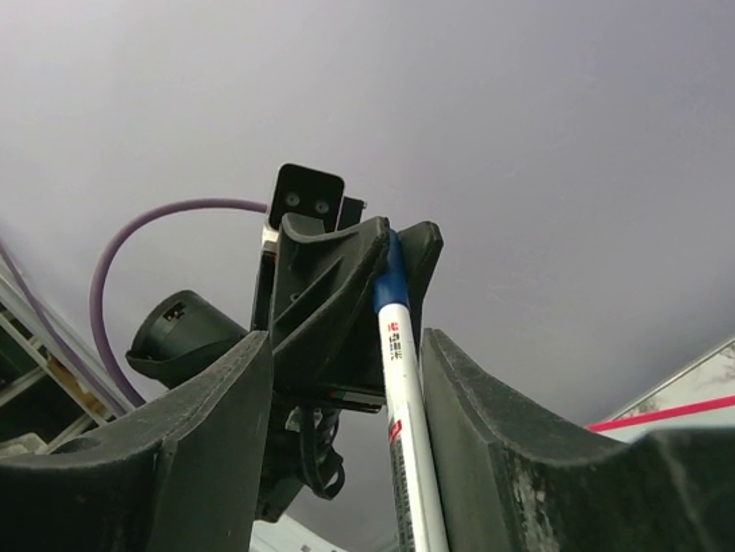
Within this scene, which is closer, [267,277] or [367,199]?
[267,277]

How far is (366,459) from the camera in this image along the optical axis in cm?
77.1

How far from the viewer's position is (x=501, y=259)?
26.54 inches

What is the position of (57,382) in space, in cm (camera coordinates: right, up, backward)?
(-154.6, -53.1, -262.0)

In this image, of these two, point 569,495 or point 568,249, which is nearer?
point 569,495

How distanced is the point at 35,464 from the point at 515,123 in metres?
0.66

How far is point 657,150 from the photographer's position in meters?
0.62

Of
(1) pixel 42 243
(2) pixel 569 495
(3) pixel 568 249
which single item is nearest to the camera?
(2) pixel 569 495

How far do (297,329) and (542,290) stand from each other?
0.54 metres

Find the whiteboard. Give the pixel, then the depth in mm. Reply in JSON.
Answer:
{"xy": [688, 408], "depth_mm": 345}

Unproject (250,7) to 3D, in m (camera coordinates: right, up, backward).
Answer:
(-0.142, 0.326, -0.635)

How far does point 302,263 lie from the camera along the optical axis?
0.25 m

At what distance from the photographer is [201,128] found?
2.226ft

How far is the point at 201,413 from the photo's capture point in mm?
86

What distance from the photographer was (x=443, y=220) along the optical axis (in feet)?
2.20

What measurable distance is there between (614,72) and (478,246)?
255 millimetres

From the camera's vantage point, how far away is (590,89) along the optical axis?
24.16 inches

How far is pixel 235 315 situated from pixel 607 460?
2.392ft
